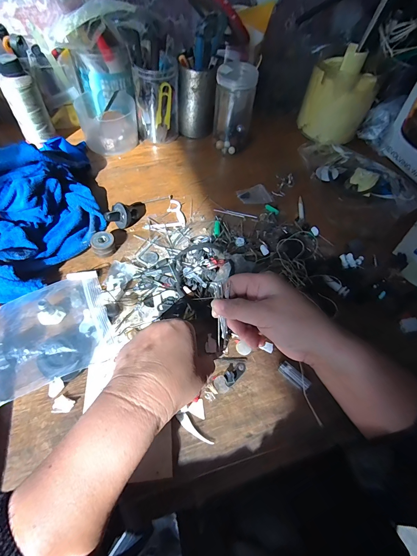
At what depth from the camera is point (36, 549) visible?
5.36 inches

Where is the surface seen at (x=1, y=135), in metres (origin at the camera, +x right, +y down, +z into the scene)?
(-0.398, -0.274, 0.542)

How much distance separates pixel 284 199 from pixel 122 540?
0.445 meters

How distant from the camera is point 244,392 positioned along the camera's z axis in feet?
0.934

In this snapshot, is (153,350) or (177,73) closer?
(153,350)

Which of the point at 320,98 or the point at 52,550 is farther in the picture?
the point at 320,98

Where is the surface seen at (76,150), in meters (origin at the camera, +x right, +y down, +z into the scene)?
(-0.219, -0.211, 0.466)

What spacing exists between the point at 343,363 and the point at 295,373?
0.226 ft

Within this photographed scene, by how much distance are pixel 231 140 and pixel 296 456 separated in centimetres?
48.7

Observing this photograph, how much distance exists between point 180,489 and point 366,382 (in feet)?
0.582

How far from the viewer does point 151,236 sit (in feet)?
1.295

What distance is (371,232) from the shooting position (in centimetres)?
41.2

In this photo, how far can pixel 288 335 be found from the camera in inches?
9.33

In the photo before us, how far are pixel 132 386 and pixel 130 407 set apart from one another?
0.047ft

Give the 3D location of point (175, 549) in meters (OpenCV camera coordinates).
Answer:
(-0.044, 0.358, 0.371)

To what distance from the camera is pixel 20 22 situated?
469mm

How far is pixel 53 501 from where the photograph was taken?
14.7cm

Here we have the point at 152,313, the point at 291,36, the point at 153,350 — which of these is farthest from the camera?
the point at 291,36

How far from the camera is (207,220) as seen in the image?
421 millimetres

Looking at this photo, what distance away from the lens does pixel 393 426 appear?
0.223 meters

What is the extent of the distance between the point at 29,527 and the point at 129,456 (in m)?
0.053

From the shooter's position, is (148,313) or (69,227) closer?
(148,313)

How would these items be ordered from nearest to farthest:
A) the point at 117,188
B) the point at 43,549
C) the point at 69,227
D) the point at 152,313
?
the point at 43,549
the point at 152,313
the point at 69,227
the point at 117,188
